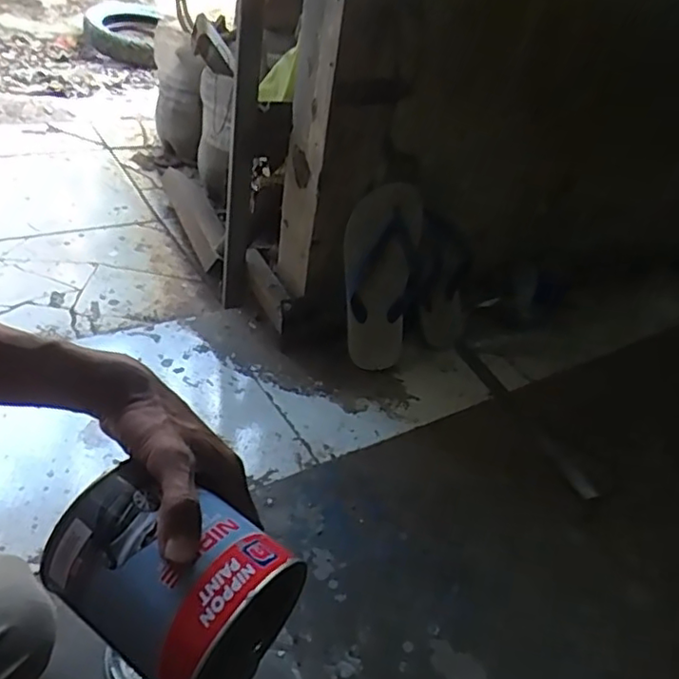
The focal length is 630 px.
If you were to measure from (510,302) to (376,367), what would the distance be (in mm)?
293

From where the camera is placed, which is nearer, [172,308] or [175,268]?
[172,308]

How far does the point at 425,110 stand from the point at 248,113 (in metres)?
0.247

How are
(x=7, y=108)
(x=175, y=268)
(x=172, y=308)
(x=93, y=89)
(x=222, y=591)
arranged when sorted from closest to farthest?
(x=222, y=591) < (x=172, y=308) < (x=175, y=268) < (x=7, y=108) < (x=93, y=89)

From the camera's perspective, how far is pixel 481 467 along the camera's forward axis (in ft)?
2.688

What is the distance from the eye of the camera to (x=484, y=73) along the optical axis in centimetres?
95.6

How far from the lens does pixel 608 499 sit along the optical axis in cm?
79.6

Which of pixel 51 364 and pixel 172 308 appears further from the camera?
pixel 172 308

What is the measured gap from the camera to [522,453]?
0.847 meters

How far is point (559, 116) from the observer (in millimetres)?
1073

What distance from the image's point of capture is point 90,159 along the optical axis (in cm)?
145.3

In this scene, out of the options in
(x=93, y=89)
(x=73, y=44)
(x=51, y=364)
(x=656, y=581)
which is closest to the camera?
(x=51, y=364)

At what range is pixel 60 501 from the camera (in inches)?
27.20

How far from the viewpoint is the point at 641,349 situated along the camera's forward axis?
1.026 metres

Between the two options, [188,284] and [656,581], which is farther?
[188,284]

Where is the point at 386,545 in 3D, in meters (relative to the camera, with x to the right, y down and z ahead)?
(0.053, 0.231, 0.705)

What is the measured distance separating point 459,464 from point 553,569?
16.8 centimetres

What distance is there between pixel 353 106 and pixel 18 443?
23.46 inches

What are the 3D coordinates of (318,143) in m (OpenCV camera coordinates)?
(-0.028, -0.256, 0.816)

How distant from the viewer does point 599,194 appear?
4.214 ft

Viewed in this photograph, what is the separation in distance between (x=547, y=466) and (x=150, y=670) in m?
0.613

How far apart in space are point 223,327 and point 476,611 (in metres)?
0.555

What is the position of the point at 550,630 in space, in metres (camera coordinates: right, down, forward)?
(0.218, 0.301, 0.648)
